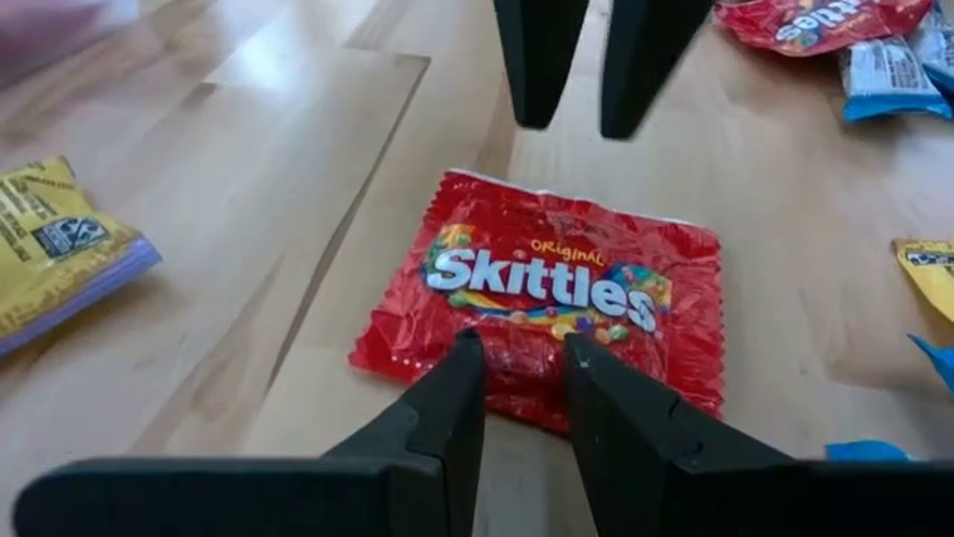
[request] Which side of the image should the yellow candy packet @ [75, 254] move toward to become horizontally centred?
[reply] right
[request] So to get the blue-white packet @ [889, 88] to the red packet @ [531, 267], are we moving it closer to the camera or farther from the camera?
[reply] closer
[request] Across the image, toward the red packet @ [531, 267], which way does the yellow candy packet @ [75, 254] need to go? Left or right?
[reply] right
